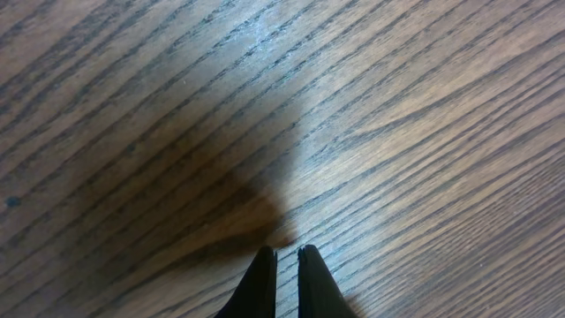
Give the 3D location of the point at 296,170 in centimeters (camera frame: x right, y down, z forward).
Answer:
(0.4, 0.4, 10.2)

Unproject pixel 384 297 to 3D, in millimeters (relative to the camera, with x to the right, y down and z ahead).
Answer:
(42, 57, 118)

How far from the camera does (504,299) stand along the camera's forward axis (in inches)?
5.10

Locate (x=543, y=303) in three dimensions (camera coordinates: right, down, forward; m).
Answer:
(0.122, 0.068, 0.134)

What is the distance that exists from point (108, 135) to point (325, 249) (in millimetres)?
85

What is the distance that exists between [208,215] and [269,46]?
0.200ft

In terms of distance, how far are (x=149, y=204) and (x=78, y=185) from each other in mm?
22

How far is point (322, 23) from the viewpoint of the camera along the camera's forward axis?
3.74 inches

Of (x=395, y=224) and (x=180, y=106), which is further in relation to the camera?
(x=395, y=224)

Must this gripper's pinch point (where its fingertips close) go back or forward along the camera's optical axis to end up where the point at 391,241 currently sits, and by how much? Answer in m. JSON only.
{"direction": "forward", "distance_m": 0.019}

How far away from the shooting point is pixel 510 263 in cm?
12.6

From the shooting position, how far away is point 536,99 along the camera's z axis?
0.11 m

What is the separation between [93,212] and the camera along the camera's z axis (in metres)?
0.09

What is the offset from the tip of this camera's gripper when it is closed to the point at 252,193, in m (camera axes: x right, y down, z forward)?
(-0.010, -0.022, 0.006)

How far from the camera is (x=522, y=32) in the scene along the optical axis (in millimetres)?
108

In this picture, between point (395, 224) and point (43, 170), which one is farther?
point (395, 224)

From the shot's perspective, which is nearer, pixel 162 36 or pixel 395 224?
pixel 162 36

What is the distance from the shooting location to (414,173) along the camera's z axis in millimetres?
110

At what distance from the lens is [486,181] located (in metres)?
0.12

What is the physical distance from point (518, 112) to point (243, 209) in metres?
0.12

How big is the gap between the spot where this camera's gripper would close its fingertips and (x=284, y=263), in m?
0.01

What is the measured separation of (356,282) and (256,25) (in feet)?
0.34

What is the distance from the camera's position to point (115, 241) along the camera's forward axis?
0.315ft

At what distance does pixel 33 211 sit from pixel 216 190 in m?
0.06

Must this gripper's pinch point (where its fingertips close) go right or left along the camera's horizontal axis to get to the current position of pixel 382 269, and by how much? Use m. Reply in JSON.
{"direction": "right", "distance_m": 0.041}
